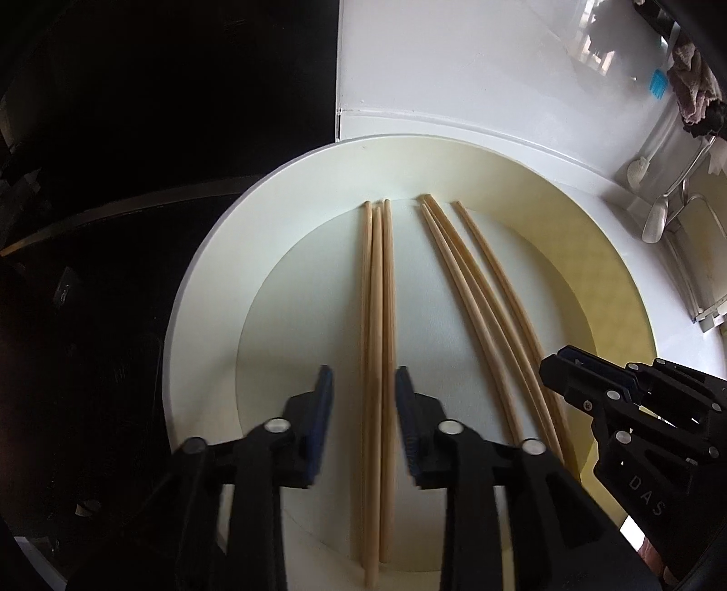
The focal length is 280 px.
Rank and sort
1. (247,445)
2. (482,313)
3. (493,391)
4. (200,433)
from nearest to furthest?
(247,445), (200,433), (493,391), (482,313)

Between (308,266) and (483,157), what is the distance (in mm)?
149

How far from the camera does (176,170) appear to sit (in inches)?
8.12

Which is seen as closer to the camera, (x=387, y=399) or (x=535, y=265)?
(x=387, y=399)

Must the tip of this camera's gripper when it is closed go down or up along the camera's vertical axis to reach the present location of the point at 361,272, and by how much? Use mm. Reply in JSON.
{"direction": "up", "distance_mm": 54}

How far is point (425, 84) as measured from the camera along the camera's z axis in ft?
0.722

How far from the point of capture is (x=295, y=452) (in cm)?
7.3

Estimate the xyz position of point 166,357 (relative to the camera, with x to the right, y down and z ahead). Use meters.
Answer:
(-0.077, 0.021, 0.089)

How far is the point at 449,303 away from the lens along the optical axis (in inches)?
6.74

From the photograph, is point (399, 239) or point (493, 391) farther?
point (399, 239)

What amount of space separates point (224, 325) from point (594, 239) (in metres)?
0.256

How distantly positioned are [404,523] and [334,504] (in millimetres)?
38

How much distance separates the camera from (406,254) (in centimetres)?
18.5

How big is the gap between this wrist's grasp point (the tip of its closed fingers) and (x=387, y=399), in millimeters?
22

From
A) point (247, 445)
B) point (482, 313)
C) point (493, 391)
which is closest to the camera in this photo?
point (247, 445)

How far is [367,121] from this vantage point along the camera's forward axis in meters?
0.256

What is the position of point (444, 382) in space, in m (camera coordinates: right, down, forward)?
(0.046, 0.044, 0.150)

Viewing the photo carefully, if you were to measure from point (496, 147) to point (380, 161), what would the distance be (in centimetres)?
20.9

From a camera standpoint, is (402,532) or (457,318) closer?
(402,532)

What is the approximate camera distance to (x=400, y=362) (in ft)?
0.500

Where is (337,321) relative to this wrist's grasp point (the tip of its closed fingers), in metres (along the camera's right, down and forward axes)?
(-0.014, -0.025, 0.030)

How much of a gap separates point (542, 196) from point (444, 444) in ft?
0.637

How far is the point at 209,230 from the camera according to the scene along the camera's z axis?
0.214 m

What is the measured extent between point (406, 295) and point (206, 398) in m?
0.126

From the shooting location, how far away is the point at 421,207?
200 mm

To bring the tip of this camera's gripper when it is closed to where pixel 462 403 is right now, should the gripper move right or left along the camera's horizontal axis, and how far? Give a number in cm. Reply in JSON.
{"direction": "right", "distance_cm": 5.7}

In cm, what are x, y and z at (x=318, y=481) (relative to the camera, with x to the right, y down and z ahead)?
(-2.3, 9.1, 12.1)
